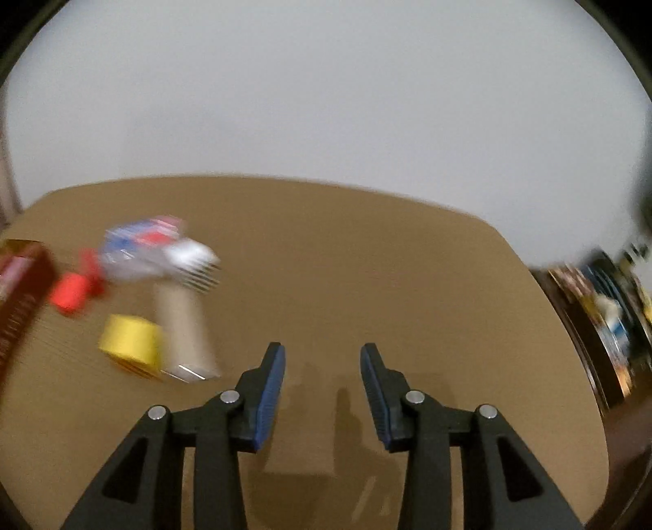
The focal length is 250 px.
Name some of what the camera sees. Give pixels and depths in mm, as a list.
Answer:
- bare tablecloth (366,264): 263 mm

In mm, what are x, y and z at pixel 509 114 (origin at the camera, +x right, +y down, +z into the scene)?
(359, -312, 311)

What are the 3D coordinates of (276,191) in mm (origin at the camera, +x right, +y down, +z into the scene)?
(-74, -127, 361)

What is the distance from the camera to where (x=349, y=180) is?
0.439 meters

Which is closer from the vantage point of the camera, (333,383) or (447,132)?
(333,383)

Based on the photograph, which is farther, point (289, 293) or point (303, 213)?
point (303, 213)

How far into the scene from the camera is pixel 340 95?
333 mm

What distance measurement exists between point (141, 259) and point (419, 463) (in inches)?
10.97

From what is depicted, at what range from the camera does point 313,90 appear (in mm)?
328

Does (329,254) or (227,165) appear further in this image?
(227,165)

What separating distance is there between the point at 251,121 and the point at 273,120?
0.132 ft

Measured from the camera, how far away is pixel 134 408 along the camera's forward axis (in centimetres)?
11.9

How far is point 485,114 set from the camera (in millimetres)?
326

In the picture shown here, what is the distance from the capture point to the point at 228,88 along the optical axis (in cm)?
31.7

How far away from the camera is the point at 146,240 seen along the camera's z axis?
0.215 meters

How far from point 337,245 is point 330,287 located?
65 mm

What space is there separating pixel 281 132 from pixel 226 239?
0.246m

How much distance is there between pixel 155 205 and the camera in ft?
1.004
